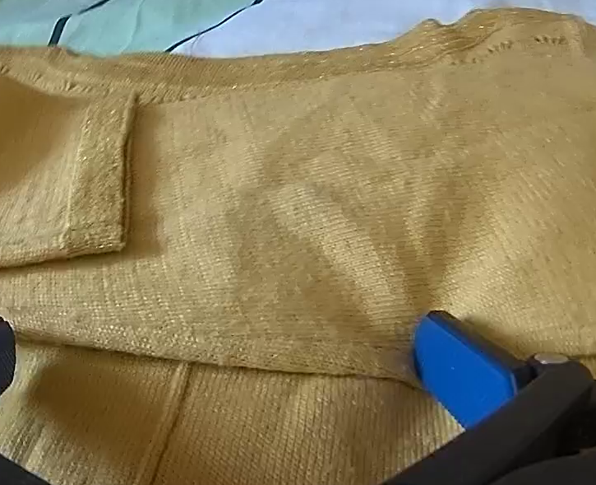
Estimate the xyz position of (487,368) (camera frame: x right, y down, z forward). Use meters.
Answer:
(0.032, 0.021, 0.099)

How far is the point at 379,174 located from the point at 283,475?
0.094 meters

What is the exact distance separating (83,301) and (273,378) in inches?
2.14

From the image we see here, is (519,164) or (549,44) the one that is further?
(549,44)

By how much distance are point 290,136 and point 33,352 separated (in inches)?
4.09

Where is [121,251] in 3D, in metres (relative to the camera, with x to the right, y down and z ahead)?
(-0.048, 0.003, 0.162)

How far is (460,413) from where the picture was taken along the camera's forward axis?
10.5 centimetres

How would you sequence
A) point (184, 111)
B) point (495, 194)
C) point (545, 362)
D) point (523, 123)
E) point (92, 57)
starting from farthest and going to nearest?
point (92, 57) > point (184, 111) > point (523, 123) > point (495, 194) > point (545, 362)

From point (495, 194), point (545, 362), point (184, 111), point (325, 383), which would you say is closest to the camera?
point (545, 362)

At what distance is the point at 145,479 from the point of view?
11.4 centimetres

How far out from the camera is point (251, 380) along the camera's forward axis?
131 mm

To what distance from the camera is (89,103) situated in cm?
22.0

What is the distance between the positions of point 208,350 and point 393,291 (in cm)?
4.5

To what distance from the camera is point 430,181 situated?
6.78 inches

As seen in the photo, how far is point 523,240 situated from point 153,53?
0.591 feet

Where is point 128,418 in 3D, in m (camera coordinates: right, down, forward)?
(-0.035, 0.039, 0.125)

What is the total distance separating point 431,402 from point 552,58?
0.157 metres

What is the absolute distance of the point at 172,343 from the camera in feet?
0.455

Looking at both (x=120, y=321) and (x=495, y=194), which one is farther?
(x=495, y=194)

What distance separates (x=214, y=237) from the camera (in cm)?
16.4

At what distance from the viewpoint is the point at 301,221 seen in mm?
166

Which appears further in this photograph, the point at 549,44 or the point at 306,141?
the point at 549,44

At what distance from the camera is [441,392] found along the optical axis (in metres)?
0.116
